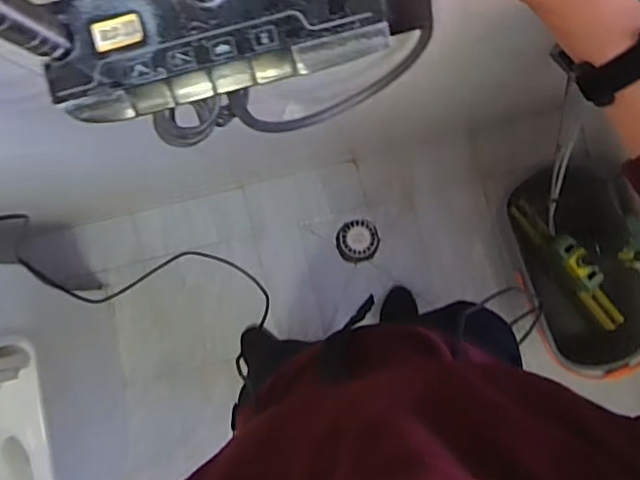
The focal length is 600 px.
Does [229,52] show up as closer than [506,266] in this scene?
Yes

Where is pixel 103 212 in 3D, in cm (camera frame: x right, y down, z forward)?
(-52.3, -6.8, 149.0)

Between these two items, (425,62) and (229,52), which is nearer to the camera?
(229,52)

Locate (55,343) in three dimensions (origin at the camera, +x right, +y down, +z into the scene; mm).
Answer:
(-546, 213, 1277)

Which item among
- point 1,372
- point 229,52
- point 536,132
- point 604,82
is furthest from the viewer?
point 536,132

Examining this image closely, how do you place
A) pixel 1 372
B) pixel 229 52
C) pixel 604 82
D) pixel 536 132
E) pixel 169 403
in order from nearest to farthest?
pixel 229 52 → pixel 604 82 → pixel 1 372 → pixel 536 132 → pixel 169 403

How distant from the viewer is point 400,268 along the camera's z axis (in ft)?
4.78

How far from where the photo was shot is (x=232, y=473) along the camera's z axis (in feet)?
1.05

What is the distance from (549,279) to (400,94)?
21.96 inches

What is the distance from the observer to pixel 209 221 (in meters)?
1.49

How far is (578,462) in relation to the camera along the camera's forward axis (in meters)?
0.25

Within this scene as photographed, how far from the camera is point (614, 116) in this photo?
40.2 centimetres

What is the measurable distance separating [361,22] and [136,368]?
1.32 m

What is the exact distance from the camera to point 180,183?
147.1 centimetres

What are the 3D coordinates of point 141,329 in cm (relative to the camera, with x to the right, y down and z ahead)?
(-43.6, 21.9, 149.9)

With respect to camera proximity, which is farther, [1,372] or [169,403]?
[169,403]

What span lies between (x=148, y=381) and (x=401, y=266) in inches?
26.67

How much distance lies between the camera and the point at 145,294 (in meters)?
1.51

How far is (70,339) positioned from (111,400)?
0.20 meters

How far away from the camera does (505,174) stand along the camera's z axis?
1387 mm

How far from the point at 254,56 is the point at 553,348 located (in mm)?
1083

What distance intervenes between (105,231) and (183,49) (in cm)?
123.7

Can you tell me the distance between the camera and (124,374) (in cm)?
149.0
